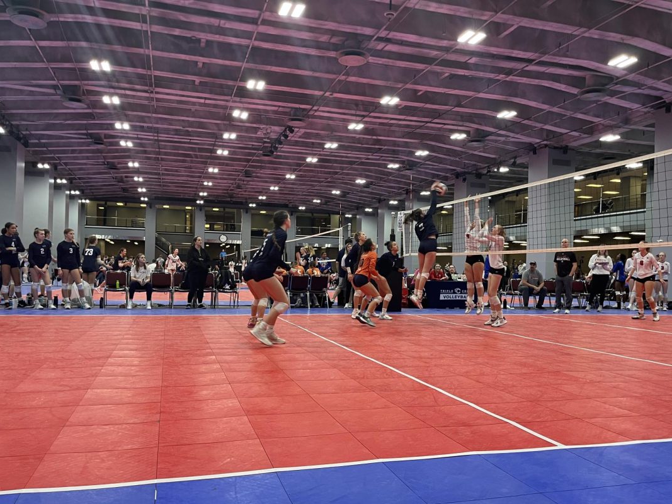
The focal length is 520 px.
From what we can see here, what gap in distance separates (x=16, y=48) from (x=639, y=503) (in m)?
17.3

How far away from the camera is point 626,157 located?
25.5 m

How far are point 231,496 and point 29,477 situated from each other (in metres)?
1.06

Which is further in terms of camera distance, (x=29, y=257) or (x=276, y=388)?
(x=29, y=257)

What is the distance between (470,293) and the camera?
40.9ft

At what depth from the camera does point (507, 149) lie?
77.6 feet

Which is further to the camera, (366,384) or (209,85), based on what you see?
(209,85)

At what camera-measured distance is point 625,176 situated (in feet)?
112

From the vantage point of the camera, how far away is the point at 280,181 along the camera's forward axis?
33.8 m

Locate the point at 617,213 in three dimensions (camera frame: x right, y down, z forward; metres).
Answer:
(16.48, -2.26, 30.27)

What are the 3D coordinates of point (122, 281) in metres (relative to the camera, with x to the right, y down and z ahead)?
(-5.47, 0.75, 13.51)

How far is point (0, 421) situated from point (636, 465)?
400 cm

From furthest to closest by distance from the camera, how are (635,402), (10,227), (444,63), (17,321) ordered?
1. (444,63)
2. (10,227)
3. (17,321)
4. (635,402)

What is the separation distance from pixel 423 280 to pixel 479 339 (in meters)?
1.90

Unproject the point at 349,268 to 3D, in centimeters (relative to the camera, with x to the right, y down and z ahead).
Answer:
(35, 44, 1389)

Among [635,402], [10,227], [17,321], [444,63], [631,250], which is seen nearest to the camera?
[635,402]

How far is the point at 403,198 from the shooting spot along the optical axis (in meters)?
35.9

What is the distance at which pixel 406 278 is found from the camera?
18812 mm

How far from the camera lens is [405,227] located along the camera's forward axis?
26.6 meters

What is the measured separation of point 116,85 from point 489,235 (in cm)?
1281

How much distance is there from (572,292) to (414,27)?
9.07 meters

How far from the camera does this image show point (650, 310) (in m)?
16.6
